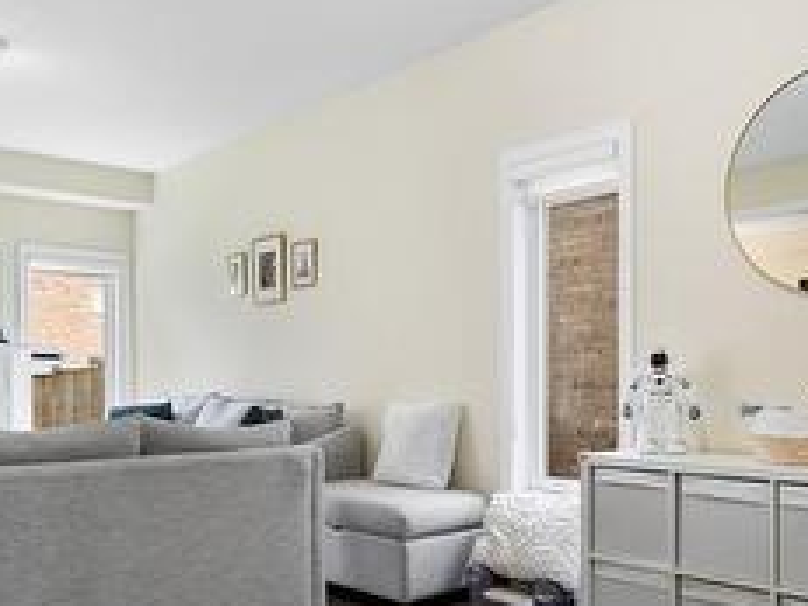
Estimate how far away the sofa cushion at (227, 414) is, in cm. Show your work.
Edges: (194, 425), (253, 403)
Physical size ~ 41.9 cm
Size in pixels = sqrt((253 - 194)**2 + (425 - 403)**2) = 63 px
Focal length ~ 840 px
Depth = focal length * physical size / size in pixels = 840 * 41.9 / 63 = 558.7 cm
